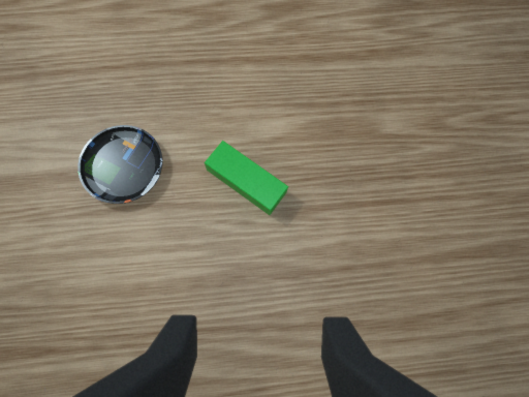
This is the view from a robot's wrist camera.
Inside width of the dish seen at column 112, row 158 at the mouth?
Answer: ~7.5 centimeters.
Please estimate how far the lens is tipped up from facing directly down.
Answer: ~15°.
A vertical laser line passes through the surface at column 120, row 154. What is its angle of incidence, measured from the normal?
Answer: ~0°.
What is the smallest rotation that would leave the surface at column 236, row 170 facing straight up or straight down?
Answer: ~0°.
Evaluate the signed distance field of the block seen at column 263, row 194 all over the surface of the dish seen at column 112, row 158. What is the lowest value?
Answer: ~4.1 centimeters.
